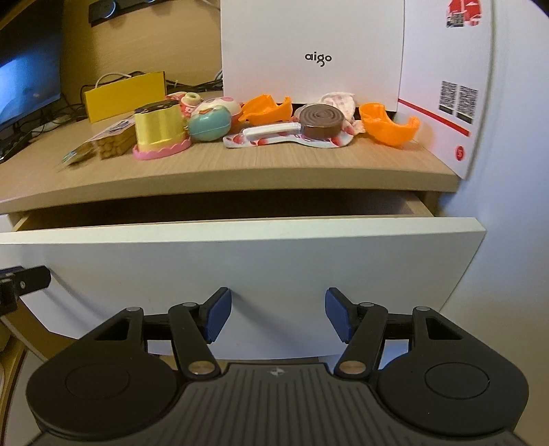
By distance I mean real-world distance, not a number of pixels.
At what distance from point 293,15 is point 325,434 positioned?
0.990 ft

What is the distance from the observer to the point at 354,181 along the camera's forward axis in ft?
0.540

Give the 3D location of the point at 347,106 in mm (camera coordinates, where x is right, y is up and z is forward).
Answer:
(64, 122, 215)

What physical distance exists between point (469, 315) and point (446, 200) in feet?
0.324

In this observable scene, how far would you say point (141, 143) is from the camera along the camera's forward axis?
178mm

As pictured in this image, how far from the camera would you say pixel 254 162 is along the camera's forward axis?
16.3cm

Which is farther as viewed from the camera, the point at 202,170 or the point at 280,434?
the point at 202,170

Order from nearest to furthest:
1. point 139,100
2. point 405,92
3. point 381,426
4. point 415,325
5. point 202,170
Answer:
point 381,426, point 415,325, point 202,170, point 405,92, point 139,100

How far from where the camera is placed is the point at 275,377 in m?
0.055

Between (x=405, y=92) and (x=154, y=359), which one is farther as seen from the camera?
(x=405, y=92)

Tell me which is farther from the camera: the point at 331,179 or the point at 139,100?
the point at 139,100

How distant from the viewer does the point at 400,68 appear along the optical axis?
8.72 inches

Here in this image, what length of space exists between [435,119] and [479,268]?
0.450 feet

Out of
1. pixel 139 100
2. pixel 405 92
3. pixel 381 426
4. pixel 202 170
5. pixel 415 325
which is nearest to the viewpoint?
pixel 381 426

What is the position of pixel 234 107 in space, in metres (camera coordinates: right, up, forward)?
(-0.040, 0.114, 0.204)

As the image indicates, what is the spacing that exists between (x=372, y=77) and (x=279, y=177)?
0.609 feet

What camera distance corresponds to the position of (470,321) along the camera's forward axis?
155 millimetres

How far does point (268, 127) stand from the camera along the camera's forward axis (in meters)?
0.192

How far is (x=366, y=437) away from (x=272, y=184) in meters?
0.149

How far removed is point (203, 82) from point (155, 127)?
512 mm

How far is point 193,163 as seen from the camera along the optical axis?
0.167 metres

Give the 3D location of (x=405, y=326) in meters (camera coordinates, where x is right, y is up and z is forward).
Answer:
(0.045, -0.033, 0.080)

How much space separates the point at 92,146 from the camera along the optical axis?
19.9 centimetres
